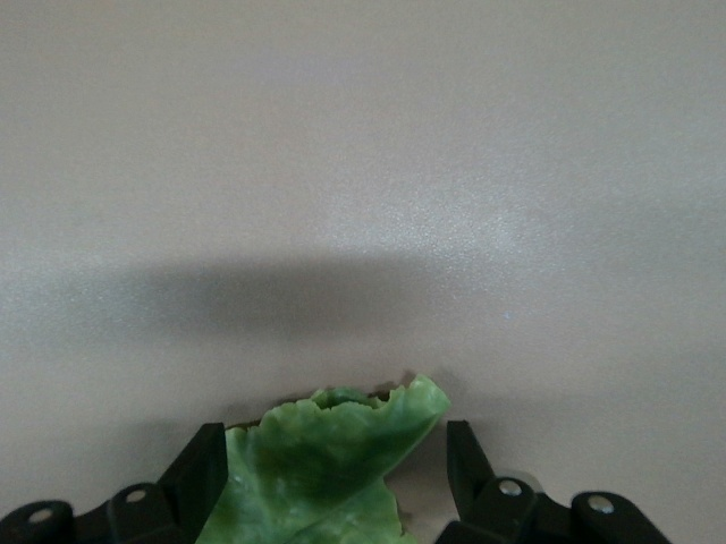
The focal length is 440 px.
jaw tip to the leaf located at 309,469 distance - 2 centimeters
